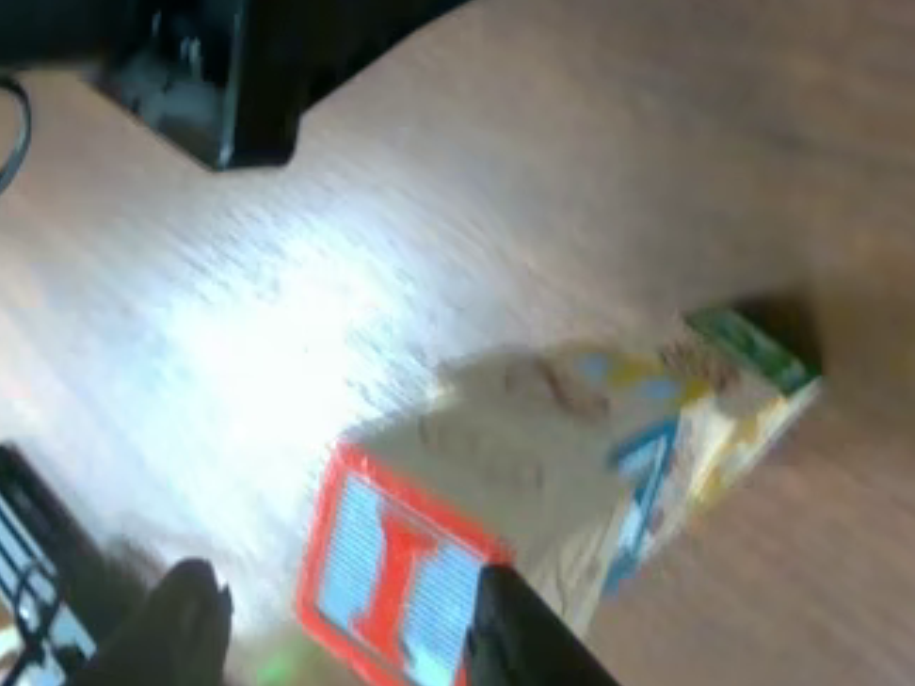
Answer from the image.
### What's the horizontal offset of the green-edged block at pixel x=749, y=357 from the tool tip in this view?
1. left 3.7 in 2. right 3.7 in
2.

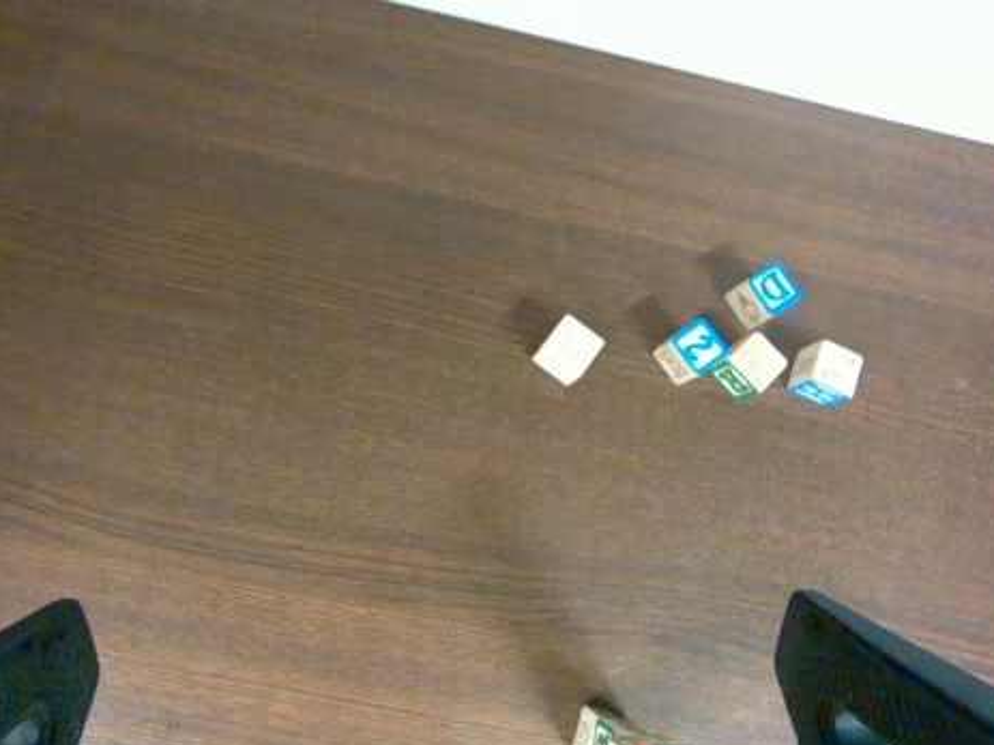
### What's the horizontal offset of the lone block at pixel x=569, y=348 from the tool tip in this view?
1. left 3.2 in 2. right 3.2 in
2.

